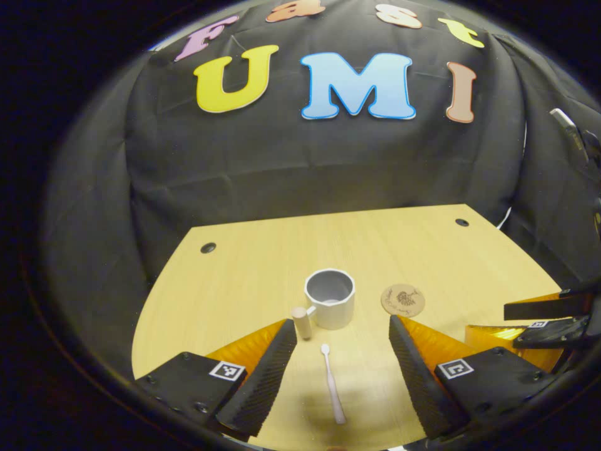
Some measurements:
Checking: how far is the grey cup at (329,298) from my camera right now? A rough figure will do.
About 36 centimetres.
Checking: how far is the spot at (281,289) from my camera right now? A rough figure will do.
About 45 centimetres.
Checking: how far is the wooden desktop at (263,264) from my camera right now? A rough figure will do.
About 54 centimetres.
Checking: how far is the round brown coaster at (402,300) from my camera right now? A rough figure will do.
About 35 centimetres.
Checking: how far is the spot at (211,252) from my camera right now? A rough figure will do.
About 62 centimetres.
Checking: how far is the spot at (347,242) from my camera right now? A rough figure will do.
About 58 centimetres.
